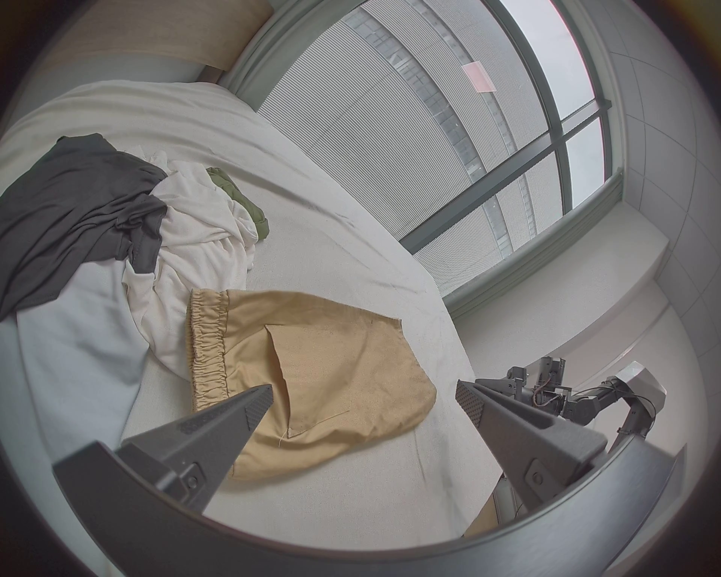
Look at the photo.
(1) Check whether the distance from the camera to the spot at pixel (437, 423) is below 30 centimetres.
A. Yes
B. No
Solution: B
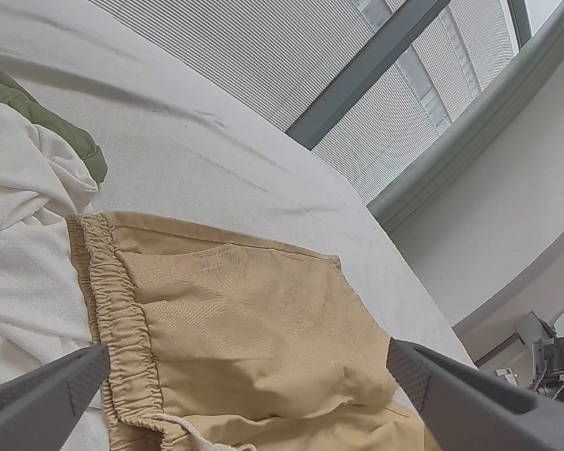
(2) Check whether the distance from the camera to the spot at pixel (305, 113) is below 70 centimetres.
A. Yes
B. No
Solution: B
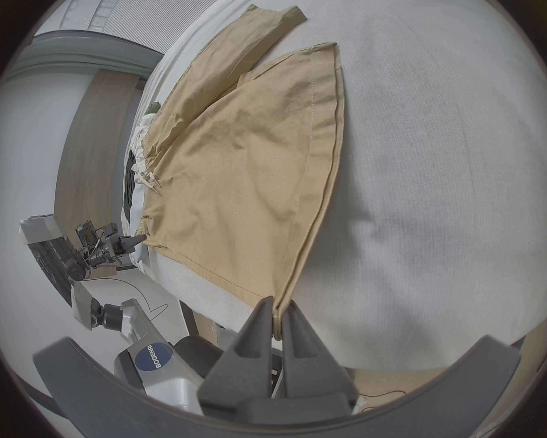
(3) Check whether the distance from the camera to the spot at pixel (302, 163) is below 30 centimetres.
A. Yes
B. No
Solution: A
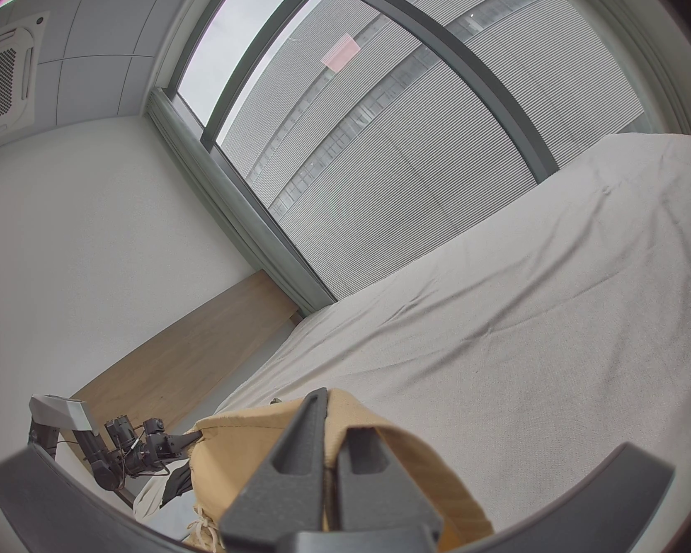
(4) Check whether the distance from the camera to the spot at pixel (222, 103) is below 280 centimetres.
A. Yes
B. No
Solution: A
